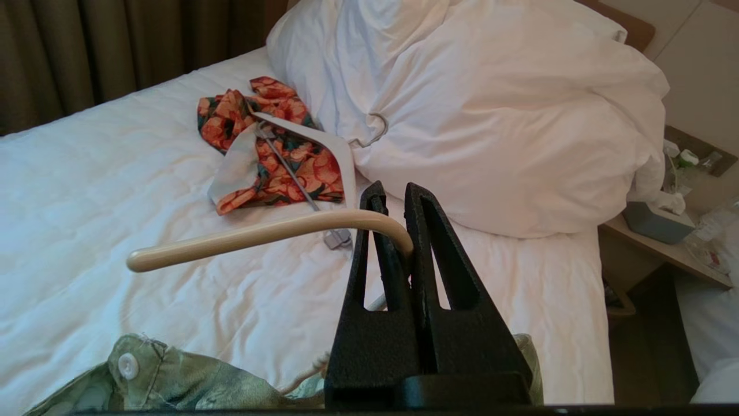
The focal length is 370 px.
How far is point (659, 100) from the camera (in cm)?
96.8
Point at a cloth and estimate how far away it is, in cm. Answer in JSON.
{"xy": [224, 110], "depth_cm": 82.8}
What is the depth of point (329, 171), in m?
0.818
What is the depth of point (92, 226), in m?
0.576
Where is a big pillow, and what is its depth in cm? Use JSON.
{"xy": [511, 99], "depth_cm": 77.4}
